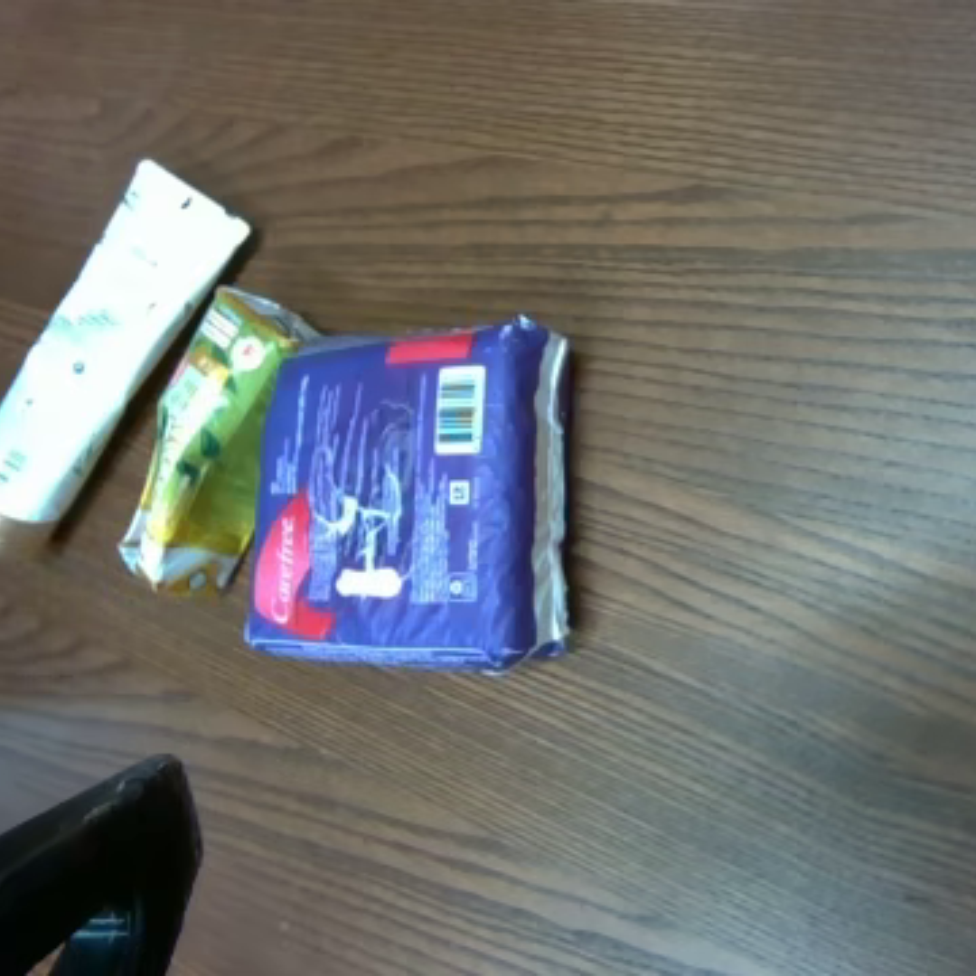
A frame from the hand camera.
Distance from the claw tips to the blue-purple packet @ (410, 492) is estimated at 242 mm.
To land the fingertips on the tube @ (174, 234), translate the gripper 218 mm to the left, 5 mm up and 365 mm forward.
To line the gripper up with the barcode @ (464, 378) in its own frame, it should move 57 mm to the left and 27 mm down.
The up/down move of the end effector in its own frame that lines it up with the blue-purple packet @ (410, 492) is 66 mm down.
